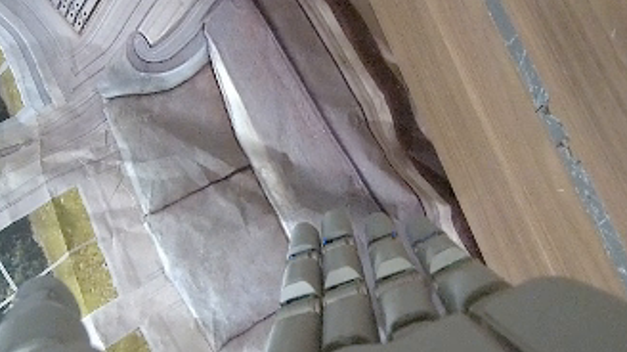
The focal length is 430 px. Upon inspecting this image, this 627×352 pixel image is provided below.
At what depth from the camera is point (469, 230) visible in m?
0.546

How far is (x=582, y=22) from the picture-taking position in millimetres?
228

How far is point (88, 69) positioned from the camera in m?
0.647

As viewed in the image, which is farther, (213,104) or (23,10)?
(23,10)

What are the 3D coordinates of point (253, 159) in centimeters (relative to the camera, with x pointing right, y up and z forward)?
(-7.9, 1.6, 56.9)

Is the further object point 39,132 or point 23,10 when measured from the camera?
point 23,10

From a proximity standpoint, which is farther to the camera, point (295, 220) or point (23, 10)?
point (23, 10)

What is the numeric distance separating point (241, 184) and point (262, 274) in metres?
0.108

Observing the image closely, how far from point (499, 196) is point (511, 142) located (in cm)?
7.1

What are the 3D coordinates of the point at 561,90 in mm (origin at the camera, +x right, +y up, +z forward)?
(145, 44, 262)

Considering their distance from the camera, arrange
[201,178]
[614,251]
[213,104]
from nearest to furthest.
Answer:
[614,251] → [201,178] → [213,104]

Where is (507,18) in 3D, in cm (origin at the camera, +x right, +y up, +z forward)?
(12.5, 9.0, 29.4)

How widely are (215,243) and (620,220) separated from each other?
39.9cm

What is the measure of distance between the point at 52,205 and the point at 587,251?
1.862 ft

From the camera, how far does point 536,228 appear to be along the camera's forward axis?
1.140ft

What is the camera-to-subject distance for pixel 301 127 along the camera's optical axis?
0.565 meters

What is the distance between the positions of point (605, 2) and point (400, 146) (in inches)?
14.15

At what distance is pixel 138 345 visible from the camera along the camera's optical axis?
48.4 cm

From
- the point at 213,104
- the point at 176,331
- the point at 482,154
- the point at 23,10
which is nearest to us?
the point at 482,154

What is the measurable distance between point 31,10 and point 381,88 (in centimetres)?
51.9

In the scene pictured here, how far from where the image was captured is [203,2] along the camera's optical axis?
58.7 cm

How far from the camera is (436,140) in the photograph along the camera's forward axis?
20.90 inches

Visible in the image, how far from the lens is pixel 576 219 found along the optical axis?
0.286 metres
